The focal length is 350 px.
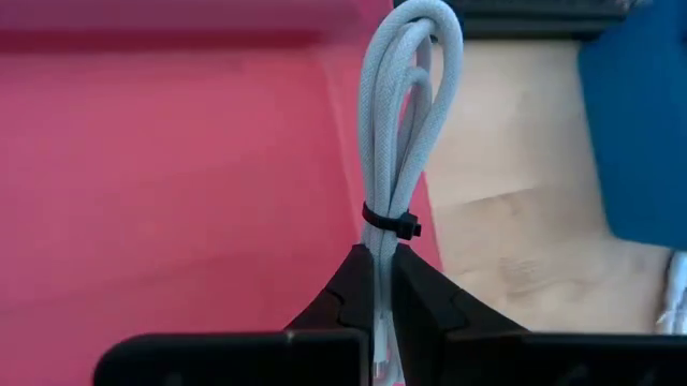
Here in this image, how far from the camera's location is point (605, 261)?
0.29m

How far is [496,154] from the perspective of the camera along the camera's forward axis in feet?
0.83

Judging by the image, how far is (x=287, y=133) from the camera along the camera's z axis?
0.20 meters

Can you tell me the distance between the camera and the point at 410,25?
0.275 feet

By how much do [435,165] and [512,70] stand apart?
10.7cm

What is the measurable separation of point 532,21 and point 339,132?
178mm

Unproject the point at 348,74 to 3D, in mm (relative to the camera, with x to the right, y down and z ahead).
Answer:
(1, -74, 211)

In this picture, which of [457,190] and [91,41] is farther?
[457,190]

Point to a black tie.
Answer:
[392, 224]

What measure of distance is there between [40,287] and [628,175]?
381 millimetres

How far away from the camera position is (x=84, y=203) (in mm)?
164

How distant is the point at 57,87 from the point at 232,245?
0.365 feet

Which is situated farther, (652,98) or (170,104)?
(652,98)

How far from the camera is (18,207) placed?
6.12 inches

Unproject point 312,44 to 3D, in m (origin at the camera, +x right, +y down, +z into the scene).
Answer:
(-0.019, -0.088, 0.201)

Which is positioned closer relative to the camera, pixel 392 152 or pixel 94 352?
pixel 392 152

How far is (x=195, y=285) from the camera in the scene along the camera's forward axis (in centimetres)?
17.8

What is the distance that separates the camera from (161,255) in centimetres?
17.3
